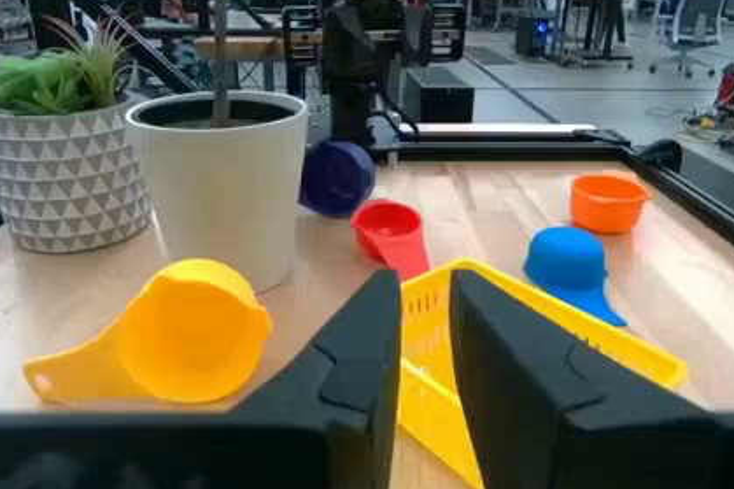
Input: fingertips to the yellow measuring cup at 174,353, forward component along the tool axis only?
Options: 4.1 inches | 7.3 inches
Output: 7.3 inches
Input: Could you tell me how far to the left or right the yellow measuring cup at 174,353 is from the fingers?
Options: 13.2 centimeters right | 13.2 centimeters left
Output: 13.2 centimeters left
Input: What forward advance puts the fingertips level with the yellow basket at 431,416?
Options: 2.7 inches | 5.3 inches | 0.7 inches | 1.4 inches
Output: 5.3 inches
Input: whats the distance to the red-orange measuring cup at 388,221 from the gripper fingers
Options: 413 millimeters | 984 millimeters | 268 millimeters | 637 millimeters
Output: 413 millimeters
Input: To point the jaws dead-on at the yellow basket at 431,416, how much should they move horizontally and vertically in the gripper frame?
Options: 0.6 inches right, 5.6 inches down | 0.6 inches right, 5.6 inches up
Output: 0.6 inches right, 5.6 inches down
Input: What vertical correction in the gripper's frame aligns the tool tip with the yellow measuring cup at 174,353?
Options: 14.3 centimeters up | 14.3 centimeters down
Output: 14.3 centimeters down
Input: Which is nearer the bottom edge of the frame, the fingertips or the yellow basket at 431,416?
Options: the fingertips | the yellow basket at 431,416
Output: the yellow basket at 431,416
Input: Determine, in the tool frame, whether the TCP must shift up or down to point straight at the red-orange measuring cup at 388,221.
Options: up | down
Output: down
